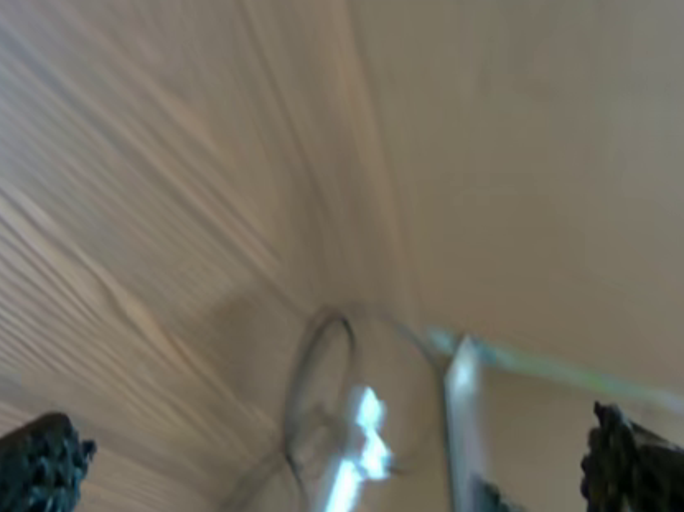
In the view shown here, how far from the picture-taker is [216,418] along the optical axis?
0.439 meters

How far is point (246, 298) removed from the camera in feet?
1.475

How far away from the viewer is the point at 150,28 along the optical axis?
0.303m

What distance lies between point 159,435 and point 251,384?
0.391 feet

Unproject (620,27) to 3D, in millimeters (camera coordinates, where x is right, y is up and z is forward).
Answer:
(250, 206, 475)

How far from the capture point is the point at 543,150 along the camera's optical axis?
0.631m

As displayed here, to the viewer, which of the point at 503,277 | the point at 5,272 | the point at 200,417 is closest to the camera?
the point at 5,272

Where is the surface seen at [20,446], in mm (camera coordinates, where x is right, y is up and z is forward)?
(-47, -28, 78)

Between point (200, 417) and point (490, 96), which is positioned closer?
point (200, 417)

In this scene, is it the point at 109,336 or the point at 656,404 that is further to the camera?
the point at 656,404

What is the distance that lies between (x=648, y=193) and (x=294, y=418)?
486 millimetres

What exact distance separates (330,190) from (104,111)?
0.304 meters

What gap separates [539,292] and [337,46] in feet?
1.844

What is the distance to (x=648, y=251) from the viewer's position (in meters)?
0.713

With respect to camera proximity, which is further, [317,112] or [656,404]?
[656,404]

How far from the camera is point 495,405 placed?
1128 millimetres

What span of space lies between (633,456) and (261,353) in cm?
43.0

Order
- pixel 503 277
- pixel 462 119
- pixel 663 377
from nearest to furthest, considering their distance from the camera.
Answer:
pixel 462 119 < pixel 503 277 < pixel 663 377

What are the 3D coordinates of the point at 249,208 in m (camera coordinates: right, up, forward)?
(-0.074, 0.039, 0.431)

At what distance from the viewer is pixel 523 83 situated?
1.837 ft

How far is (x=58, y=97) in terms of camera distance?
10.16 inches

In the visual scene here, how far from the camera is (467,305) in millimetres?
1013

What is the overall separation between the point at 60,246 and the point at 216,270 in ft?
0.464
